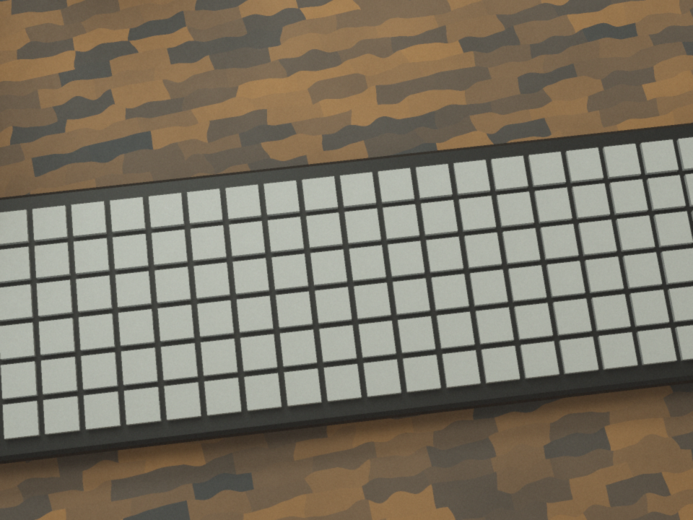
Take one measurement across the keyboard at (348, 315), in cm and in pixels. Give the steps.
True size ≈ 13.0 cm
Edges: (332, 162), (360, 421)
Size in pixels = sqrt((360 - 332)^2 + (421 - 162)^2) = 261 px
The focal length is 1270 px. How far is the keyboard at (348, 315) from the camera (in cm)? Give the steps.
Distance = focal length * true size / size in pixels = 1270 * 13.0 / 261 = 63.3 cm
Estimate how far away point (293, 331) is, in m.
0.611
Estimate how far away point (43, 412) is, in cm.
59.9
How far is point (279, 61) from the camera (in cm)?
66.3
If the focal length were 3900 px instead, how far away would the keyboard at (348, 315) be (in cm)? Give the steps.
Distance = focal length * true size / size in pixels = 3900 * 13.0 / 261 = 194.3 cm
